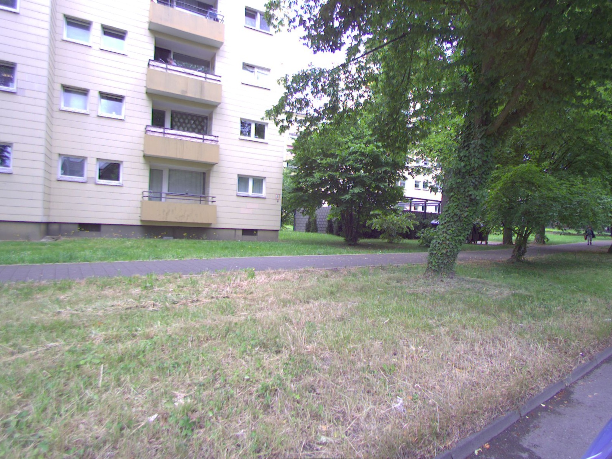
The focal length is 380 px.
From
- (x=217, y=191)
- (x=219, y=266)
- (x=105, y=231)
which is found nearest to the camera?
(x=219, y=266)

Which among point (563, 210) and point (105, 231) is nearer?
point (563, 210)

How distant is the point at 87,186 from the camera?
51.4 feet

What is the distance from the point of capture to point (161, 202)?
1623cm

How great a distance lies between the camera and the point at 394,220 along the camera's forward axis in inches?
839

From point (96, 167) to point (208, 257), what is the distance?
28.1ft

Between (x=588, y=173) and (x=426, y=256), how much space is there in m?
7.10

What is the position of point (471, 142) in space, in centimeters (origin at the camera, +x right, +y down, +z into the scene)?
(314, -159, 704)

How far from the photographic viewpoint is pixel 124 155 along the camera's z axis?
16220 mm

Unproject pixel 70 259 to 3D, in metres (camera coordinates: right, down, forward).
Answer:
(-5.50, 0.67, 9.16)

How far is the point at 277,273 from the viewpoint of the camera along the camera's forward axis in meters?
8.39

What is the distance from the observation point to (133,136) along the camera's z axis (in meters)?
16.3

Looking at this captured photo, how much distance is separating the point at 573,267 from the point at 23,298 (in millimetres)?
13745

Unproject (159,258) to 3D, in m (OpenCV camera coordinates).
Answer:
(-3.77, 0.73, 9.97)

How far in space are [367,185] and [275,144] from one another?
16.8ft

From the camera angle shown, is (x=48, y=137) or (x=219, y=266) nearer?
(x=219, y=266)

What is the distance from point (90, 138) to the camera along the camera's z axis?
51.4ft

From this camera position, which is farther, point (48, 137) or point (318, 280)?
point (48, 137)

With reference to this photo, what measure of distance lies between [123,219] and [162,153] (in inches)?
123

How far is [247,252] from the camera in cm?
1166

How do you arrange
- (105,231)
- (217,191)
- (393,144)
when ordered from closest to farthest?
(393,144), (105,231), (217,191)

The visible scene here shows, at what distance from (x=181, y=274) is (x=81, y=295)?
228cm

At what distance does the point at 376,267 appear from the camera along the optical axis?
9936mm
